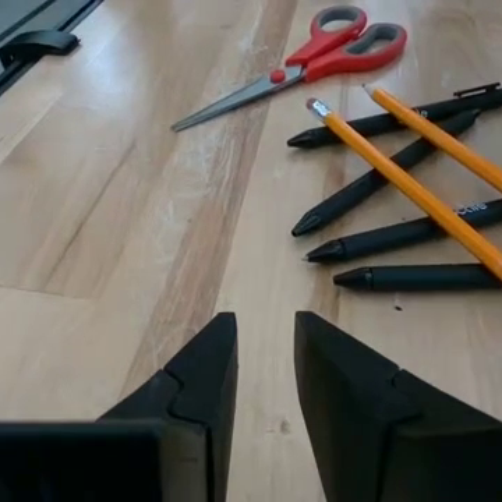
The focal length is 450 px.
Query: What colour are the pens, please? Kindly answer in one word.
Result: Black
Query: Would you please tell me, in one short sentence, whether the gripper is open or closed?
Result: The gripper is open.
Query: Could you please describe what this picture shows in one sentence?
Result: A black gripper is over a wooden surface with a pair of red-handled scissors, several black pens and two orange-yellow pencils lying on it.
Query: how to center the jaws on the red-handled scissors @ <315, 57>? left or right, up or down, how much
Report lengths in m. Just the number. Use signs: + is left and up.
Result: (-0.053, 0.073)
